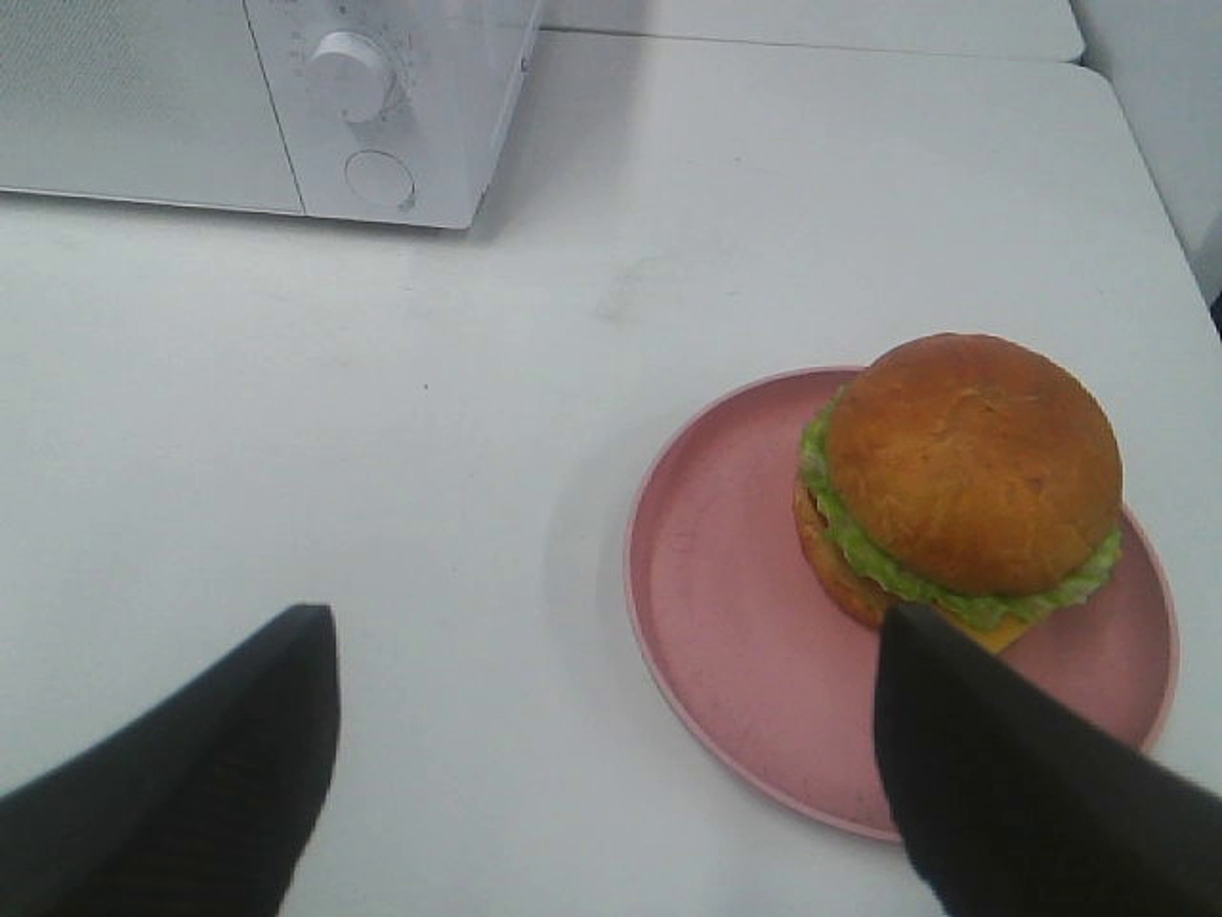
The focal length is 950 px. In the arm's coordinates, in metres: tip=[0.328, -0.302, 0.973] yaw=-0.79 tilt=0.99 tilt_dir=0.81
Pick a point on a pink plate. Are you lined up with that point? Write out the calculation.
Pink plate: at (766, 669)
Where the gripper would land if it went straight down: below the picture
Gap right in the picture ≈ 0.053 m
Gap up in the picture ≈ 0.090 m
Picture right, in the arm's axes = (cos(yaw), sin(yaw)) = (cos(-0.79), sin(-0.79)) = (0.704, -0.710)
Picture up, in the arm's axes = (-sin(yaw), cos(yaw)) = (0.710, 0.704)
Move = gap right · picture right + gap up · picture up = 0.053 · (0.704, -0.710) + 0.090 · (0.710, 0.704) = (0.101, 0.026) m
New position = tip + move = (0.328, -0.302) + (0.101, 0.026) = (0.429, -0.276) m
Distance to move = √(0.101² + 0.026²) = 0.104 m
Lined up (within 0.02 m)? 0.104 ≥ 0.02, so no
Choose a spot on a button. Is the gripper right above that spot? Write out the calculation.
Button: at (379, 180)
Where the gripper would land if it went straight down: below the picture
Gap right in the picture ≈ -0.123 m
Gap up in the picture ≈ 0.350 m
Picture right, in the arm's axes = (cos(yaw), sin(yaw)) = (cos(-0.79), sin(-0.79)) = (0.704, -0.710)
Picture up, in the arm's axes = (-sin(yaw), cos(yaw)) = (0.710, 0.704)
Move = gap right · picture right + gap up · picture up = -0.123 · (0.704, -0.710) + 0.350 · (0.710, 0.704) = (0.162, 0.334) m
New position = tip + move = (0.328, -0.302) + (0.162, 0.334) = (0.490, 0.032) m
Distance to move = √(0.162² + 0.334²) = 0.371 m
Lined up (within 0.02 m)? 0.371 ≥ 0.02, so no
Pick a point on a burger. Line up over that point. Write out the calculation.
Burger: at (957, 488)
Where the gripper would land if it went straight down: below the picture
Gap right in the picture ≈ 0.106 m
Gap up in the picture ≈ 0.114 m
Picture right, in the arm's axes = (cos(yaw), sin(yaw)) = (cos(-0.79), sin(-0.79)) = (0.704, -0.710)
Picture up, in the arm's axes = (-sin(yaw), cos(yaw)) = (0.710, 0.704)
Move = gap right · picture right + gap up · picture up = 0.106 · (0.704, -0.710) + 0.114 · (0.710, 0.704) = (0.156, 0.005) m
New position = tip + move = (0.328, -0.302) + (0.156, 0.005) = (0.484, -0.297) m
Distance to move = √(0.156² + 0.005²) = 0.156 m
Lined up before the move (within 0.02 m)? 0.156 ≥ 0.02, so no
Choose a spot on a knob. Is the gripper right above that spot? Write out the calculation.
Knob: at (350, 71)
Where the gripper would land if it went straight down: below the picture
Gap right in the picture ≈ -0.118 m
Gap up in the picture ≈ 0.338 m
Picture right, in the arm's axes = (cos(yaw), sin(yaw)) = (cos(-0.79), sin(-0.79)) = (0.704, -0.710)
Picture up, in the arm's axes = (-sin(yaw), cos(yaw)) = (0.710, 0.704)
Move = gap right · picture right + gap up · picture up = -0.118 · (0.704, -0.710) + 0.338 · (0.710, 0.704) = (0.157, 0.322) m
New position = tip + move = (0.328, -0.302) + (0.157, 0.322) = (0.485, 0.020) m
Distance to move = √(0.157² + 0.322²) = 0.358 m
Lined up (within 0.02 m)? 0.358 ≥ 0.02, so no
